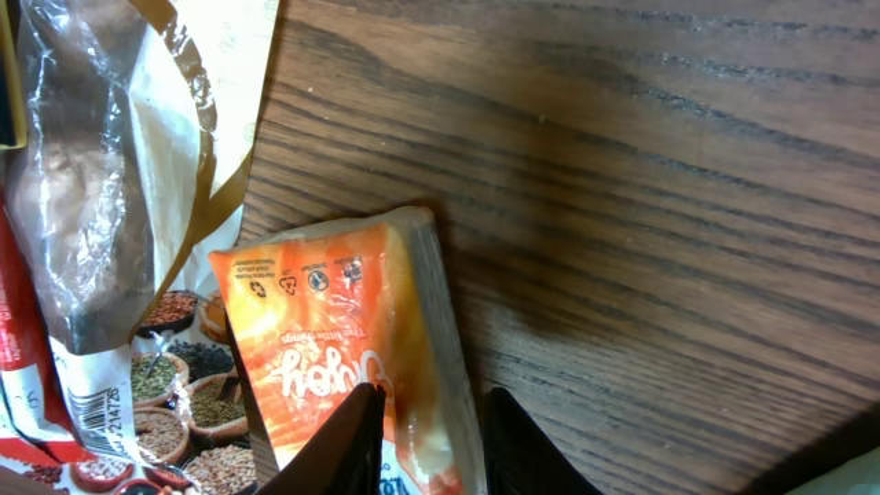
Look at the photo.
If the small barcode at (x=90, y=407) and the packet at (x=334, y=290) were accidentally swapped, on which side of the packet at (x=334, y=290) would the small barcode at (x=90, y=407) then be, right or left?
right

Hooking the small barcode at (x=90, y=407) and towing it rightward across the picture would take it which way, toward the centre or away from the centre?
toward the centre

